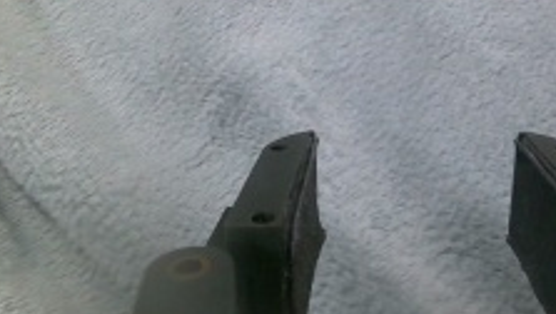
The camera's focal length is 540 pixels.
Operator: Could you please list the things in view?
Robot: A soft, fuzzy cloth and the two dark jaws of a gripper are in view.
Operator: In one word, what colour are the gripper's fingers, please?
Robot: Black
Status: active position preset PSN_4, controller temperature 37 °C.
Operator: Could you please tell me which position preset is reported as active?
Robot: Preset PSN_4
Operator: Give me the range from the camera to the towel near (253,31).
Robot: roughly 0.188 m
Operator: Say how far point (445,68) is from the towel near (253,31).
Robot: roughly 0.068 m
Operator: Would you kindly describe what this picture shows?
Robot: The picture shows a gripper's open jaws over a plush fabric surface, with nothing held between them.
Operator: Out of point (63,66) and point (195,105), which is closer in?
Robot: point (195,105)
